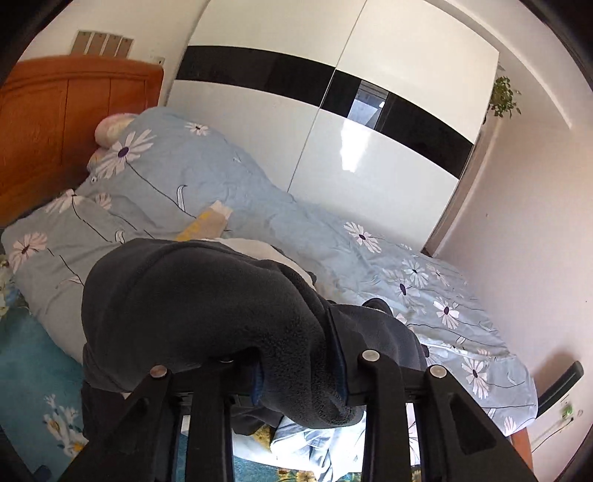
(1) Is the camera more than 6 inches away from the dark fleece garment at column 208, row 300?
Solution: No.
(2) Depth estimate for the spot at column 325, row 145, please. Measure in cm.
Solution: 126.0 centimeters.
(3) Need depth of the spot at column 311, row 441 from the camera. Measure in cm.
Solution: 24.4 centimeters.
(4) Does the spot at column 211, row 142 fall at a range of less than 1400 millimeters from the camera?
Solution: Yes.
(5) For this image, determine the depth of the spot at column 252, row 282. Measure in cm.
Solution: 9.9 centimeters.
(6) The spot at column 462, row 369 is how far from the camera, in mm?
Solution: 498 millimeters.
